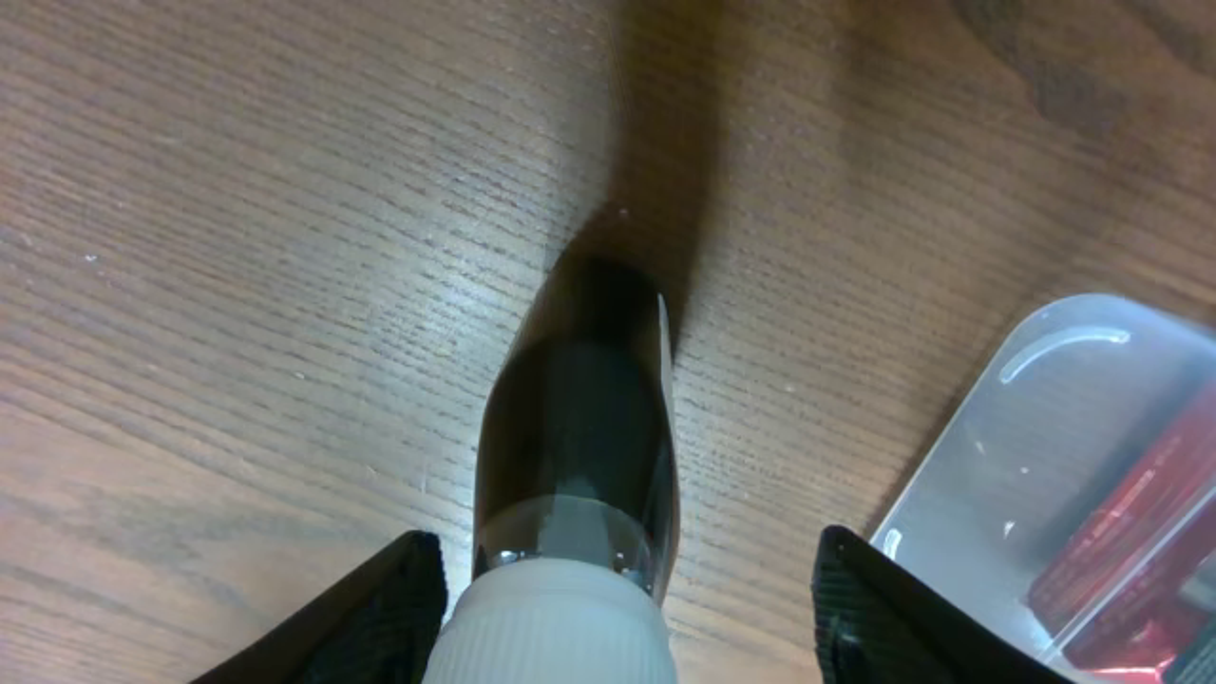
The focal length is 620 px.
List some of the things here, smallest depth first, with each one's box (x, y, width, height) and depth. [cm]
- dark bottle with white cap: [426, 256, 252, 428]; 8.2 cm
- clear plastic container: [872, 294, 344, 388]; 17.7 cm

